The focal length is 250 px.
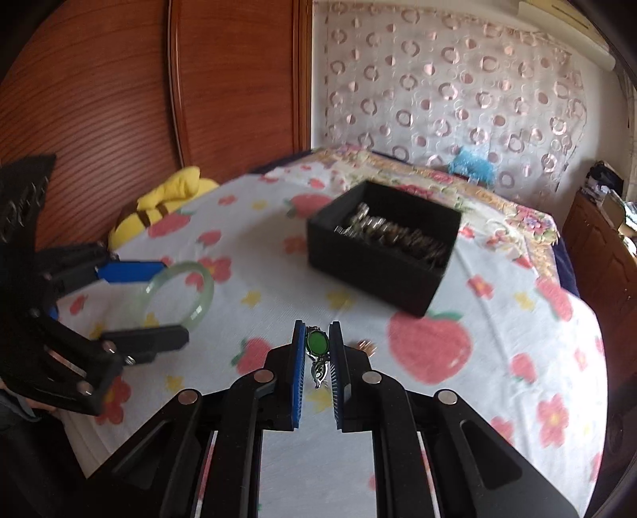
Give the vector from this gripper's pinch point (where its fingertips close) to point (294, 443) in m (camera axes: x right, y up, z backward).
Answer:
(-0.016, -0.077, -0.001)

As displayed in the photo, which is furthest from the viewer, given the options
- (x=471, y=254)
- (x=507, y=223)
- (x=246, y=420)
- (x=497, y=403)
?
(x=507, y=223)

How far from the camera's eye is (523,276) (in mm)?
239

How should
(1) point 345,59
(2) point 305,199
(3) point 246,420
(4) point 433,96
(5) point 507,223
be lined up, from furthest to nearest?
(1) point 345,59 > (4) point 433,96 > (5) point 507,223 > (2) point 305,199 > (3) point 246,420

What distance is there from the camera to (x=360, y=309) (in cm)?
21.4

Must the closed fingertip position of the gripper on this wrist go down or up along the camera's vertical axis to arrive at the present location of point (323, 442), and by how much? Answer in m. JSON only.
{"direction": "down", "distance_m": 0.077}

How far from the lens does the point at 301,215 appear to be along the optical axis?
13.04 inches

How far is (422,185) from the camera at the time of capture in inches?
43.35

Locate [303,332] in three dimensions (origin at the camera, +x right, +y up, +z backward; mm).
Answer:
(-7, -29, -111)

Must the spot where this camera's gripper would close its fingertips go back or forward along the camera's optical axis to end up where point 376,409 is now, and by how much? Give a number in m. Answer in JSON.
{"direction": "back", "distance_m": 0.060}

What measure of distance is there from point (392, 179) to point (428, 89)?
42.47 inches

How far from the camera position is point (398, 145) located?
5.958 feet

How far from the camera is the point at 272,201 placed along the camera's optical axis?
364mm

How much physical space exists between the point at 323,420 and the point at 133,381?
161 millimetres

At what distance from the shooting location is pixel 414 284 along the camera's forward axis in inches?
7.29

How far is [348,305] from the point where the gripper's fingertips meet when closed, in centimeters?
9.2

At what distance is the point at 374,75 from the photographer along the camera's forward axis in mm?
1515

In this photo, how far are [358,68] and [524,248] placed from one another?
1.850 meters

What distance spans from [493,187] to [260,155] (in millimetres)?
1709

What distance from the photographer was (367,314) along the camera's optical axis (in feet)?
0.688

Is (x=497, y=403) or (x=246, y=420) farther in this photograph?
(x=497, y=403)

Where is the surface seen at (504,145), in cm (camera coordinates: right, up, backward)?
(144.2, 94.9, -129.5)

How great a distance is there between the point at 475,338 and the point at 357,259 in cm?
13.3

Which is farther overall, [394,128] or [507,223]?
[394,128]

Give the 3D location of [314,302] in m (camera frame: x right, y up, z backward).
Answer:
(-0.003, -0.031, -0.220)

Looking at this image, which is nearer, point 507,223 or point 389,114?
point 507,223

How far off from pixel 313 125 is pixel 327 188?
1.538m
